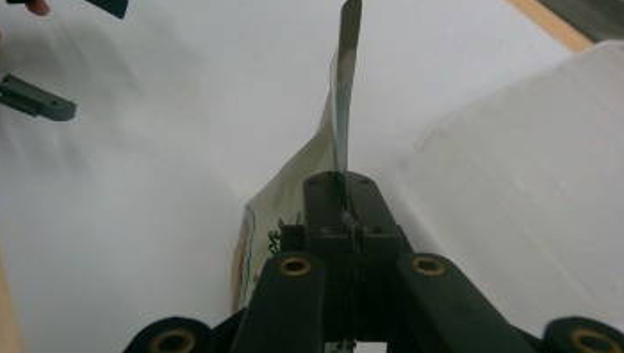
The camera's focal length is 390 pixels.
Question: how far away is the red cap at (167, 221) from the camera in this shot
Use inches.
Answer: red cap not visible

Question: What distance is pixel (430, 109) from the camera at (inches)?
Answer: 13.1

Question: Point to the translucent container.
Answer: (551, 202)

